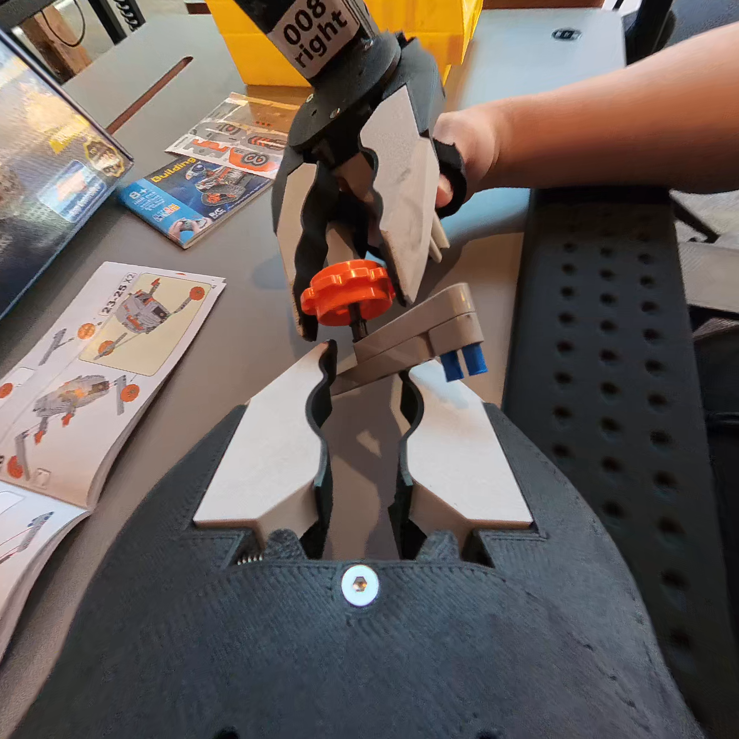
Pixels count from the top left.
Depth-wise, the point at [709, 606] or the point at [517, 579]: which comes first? The point at [517, 579]
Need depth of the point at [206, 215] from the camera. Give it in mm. 297 mm
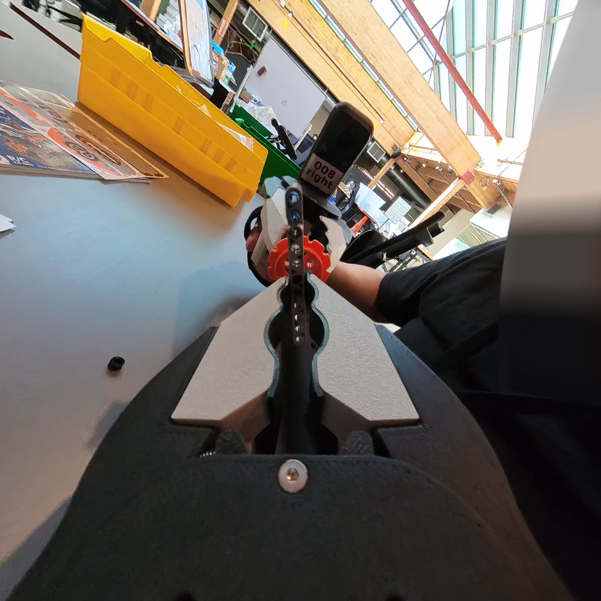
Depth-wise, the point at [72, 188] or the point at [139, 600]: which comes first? The point at [139, 600]
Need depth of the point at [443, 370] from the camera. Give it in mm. 270 mm
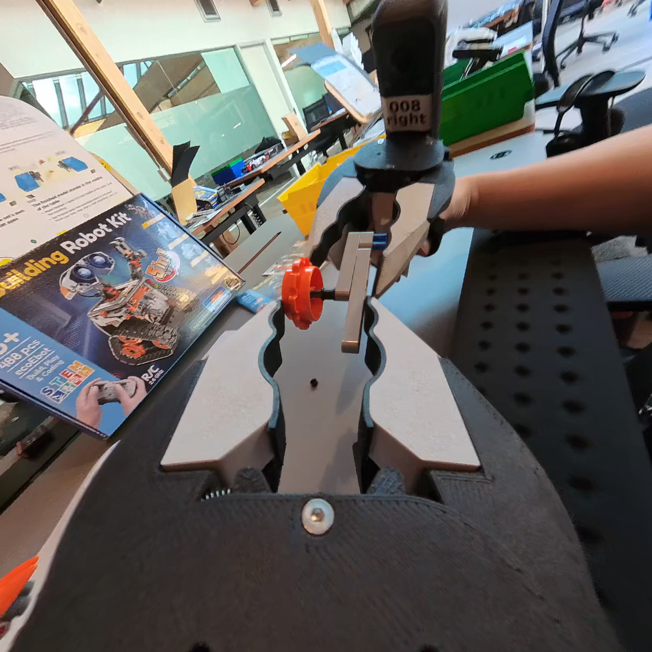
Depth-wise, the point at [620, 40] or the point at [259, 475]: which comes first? The point at [259, 475]
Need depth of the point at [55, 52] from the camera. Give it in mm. 3082 mm
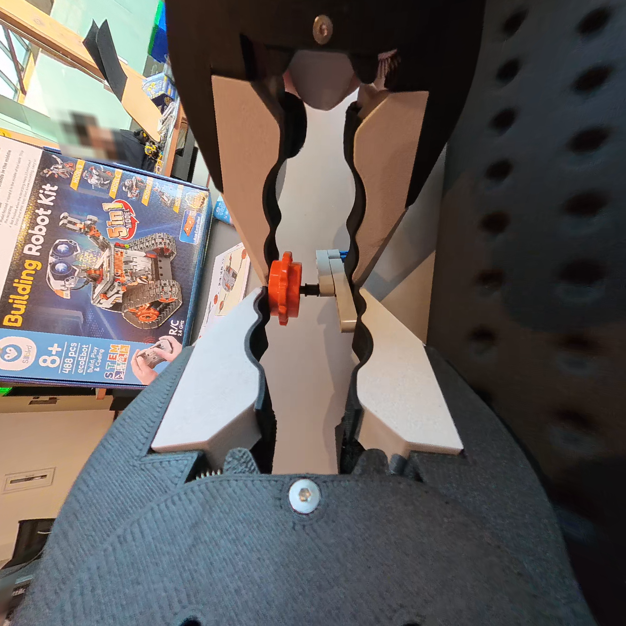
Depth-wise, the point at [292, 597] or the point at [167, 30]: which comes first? The point at [292, 597]
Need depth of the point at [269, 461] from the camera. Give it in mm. 209 mm
